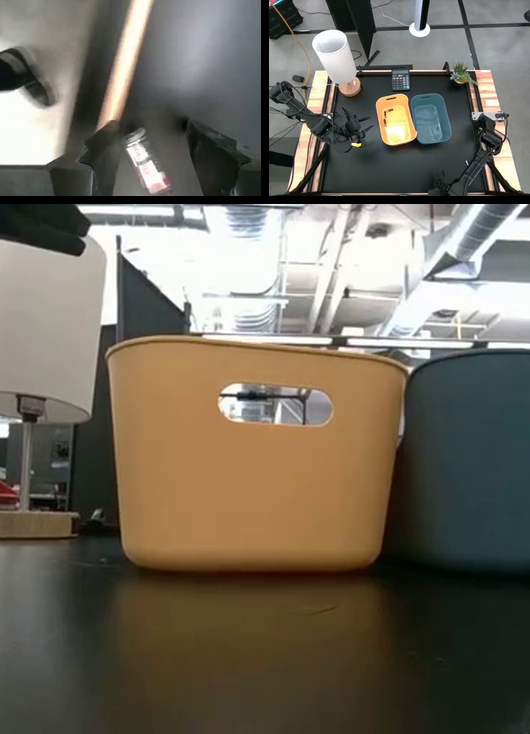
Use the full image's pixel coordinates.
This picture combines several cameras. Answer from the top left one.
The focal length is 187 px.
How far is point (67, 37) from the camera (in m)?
0.670
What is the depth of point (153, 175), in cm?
11.9
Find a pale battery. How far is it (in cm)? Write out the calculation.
Position in the image: (145, 163)
Opposite edges: (135, 167), (155, 158)
Apparent size = √((155 − 135)² + (167 − 158)²) = 22 px
True size ≈ 1.4 cm
Depth = focal length × true size ÷ apparent size = 187 × 1.4 ÷ 22 = 11.9 cm
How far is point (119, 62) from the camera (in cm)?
11.0
